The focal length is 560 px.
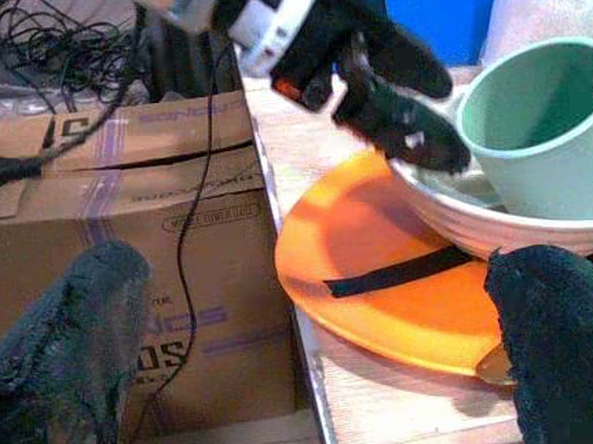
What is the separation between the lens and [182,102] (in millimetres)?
952

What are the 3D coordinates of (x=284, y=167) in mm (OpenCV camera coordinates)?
(-10, -42, 433)

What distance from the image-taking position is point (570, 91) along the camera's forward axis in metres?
0.296

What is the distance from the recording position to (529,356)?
0.086 m

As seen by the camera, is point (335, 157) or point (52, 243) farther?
point (52, 243)

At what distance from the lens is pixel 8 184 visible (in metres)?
0.781

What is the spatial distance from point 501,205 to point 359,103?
0.124 metres

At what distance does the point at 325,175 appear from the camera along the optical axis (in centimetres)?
39.3

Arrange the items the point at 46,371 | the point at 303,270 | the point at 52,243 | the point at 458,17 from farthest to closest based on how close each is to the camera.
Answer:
1. the point at 52,243
2. the point at 458,17
3. the point at 303,270
4. the point at 46,371

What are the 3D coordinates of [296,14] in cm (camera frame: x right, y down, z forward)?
(0.0, -8.4, 22.4)

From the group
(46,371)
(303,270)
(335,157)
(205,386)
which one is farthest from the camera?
(205,386)

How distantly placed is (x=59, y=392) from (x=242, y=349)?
82.0 cm

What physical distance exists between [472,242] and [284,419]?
764mm

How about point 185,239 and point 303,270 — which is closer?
point 303,270

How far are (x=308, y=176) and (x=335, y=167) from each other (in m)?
0.027

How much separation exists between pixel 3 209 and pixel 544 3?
681mm

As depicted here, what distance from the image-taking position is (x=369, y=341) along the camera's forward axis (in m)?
0.262

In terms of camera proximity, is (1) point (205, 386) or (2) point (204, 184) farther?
(1) point (205, 386)

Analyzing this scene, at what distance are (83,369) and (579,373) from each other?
0.064 meters

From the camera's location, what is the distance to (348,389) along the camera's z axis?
260 mm

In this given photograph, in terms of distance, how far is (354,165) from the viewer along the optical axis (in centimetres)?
40.1

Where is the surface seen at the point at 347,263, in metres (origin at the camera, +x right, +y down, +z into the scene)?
(0.029, 0.024, 0.323)

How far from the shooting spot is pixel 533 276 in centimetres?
8.6
